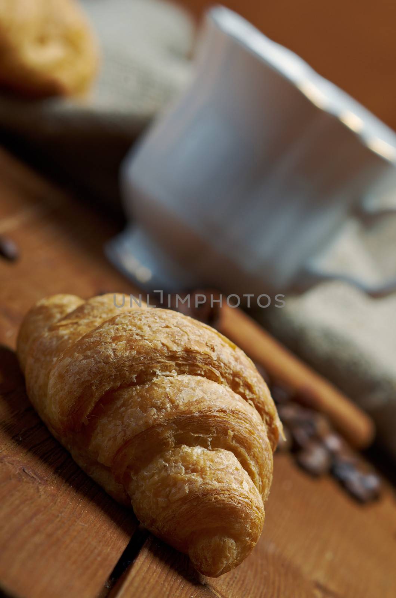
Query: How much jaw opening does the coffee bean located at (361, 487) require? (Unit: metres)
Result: about 0.008 metres
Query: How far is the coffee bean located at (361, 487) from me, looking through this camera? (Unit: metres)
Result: about 0.260 metres
